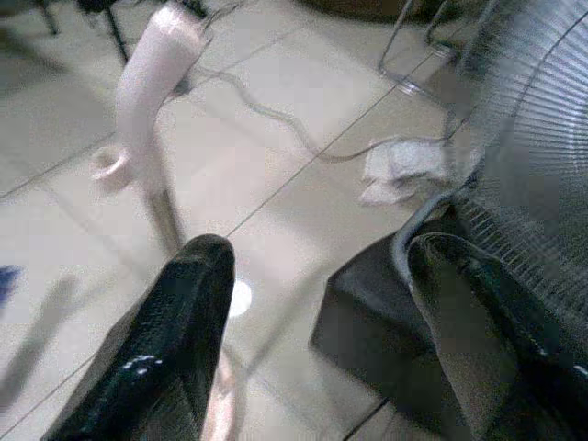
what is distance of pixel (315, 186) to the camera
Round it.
43 in
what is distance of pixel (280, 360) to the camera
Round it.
31 in
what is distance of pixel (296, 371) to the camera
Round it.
31 in
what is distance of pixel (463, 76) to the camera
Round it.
17 in
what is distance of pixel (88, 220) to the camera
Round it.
39 in
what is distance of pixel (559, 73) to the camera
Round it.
14 in
